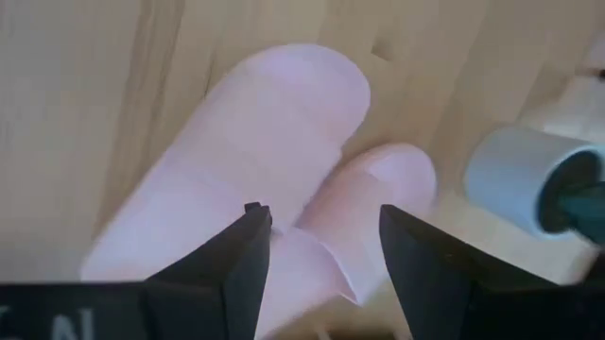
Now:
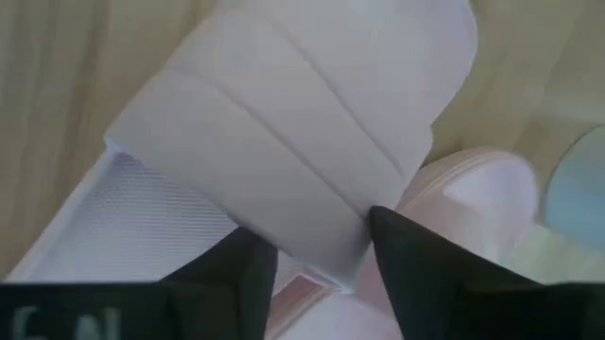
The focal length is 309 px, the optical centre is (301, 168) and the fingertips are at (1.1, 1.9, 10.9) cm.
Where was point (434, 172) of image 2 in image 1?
[362, 155]
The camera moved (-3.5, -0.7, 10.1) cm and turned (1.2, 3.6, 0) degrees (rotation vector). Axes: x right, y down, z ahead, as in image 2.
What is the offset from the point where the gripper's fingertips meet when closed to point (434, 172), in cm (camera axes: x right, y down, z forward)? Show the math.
Match in image 1: (362, 155)
Lens distortion: small
With the camera's turn undone = (362, 155) rotated by (-1.2, -3.6, 0) degrees = (342, 162)
Disparity in x = 342 - 434 = -92 px
Pixels from centre = 342 - 301 = 41 px
Depth = (focal length × move right - pixels from centre × move ahead) / disparity = (309 × (-3.5) - 41 × 10.1) / (-92) = (-1081.5 - 414.1) / (-92) = -1495.6 / (-92) = 16.3 cm
Right of the camera = (x - centre x) × depth / focal length = (434 - 301) × 16.3 / 309 = 7.0 cm
Down from the camera = (y - centre y) × depth / focal length = (172 - 168) × 16.3 / 309 = 0.2 cm
Offset = (right, down, depth) - fingertips = (7.0, 0.2, 16.3) - (1.1, 1.9, 10.9) = (5.9, -1.7, 5.4) cm
Would the fingertips close on that exact spot? no
